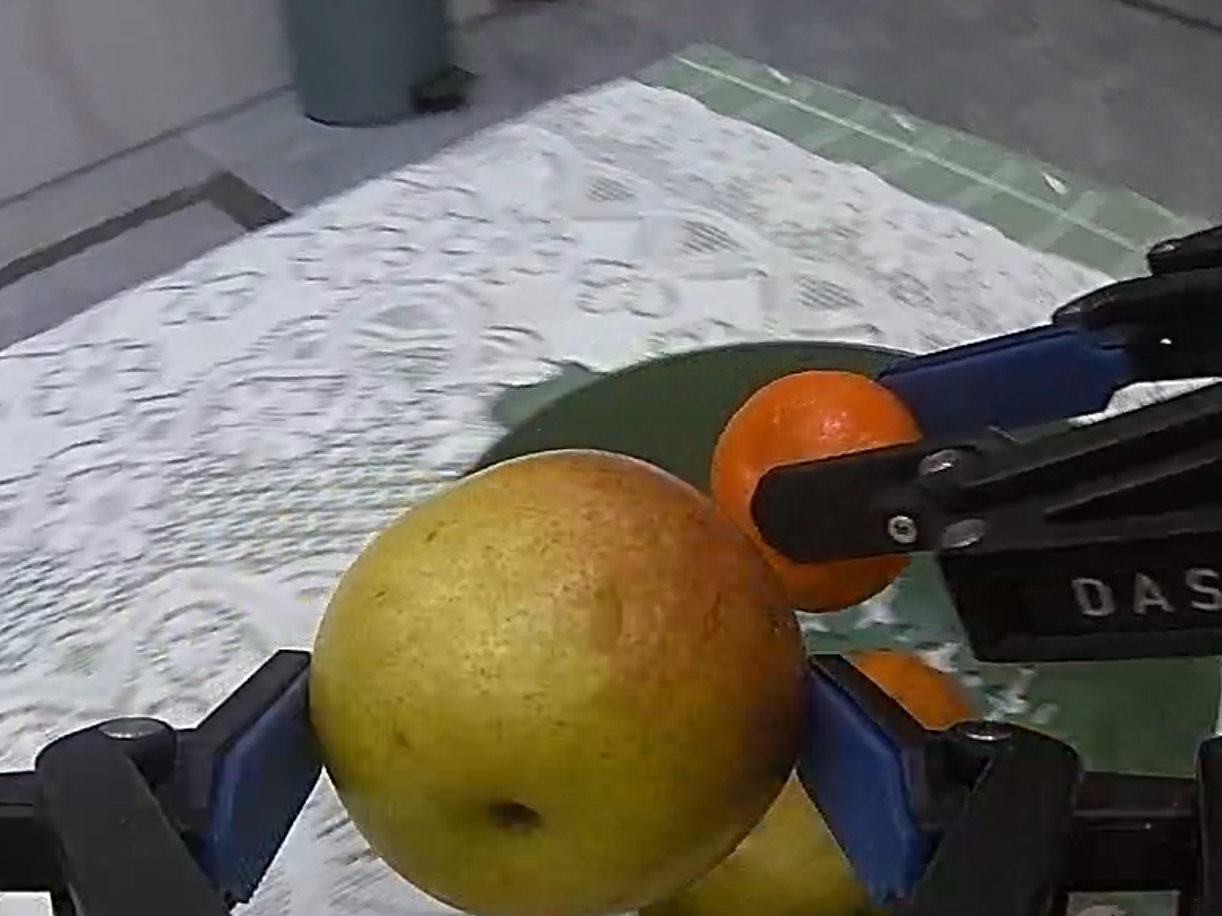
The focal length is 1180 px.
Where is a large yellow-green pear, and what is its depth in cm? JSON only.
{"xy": [558, 670], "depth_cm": 11.9}
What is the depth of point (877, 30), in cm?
189.9
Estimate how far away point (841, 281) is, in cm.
51.5
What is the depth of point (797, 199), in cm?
57.6
